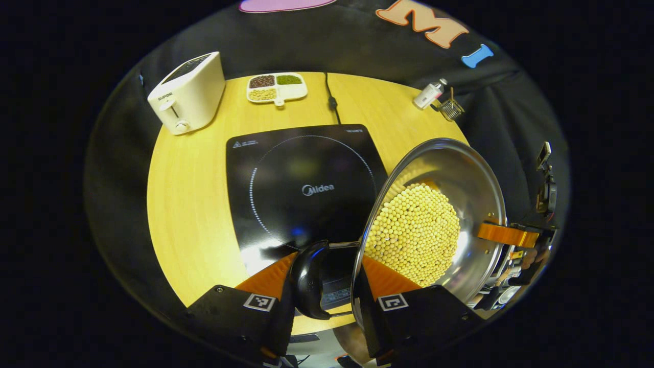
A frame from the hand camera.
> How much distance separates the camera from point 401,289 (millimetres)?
That's 74 mm.
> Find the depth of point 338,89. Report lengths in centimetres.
I'd estimate 23.4 cm.
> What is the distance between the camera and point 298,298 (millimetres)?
About 87 mm.
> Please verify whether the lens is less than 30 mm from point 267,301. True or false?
False
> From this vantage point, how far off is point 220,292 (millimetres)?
Its depth is about 56 mm.
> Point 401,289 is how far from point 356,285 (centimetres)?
It comes to 3.4 cm.
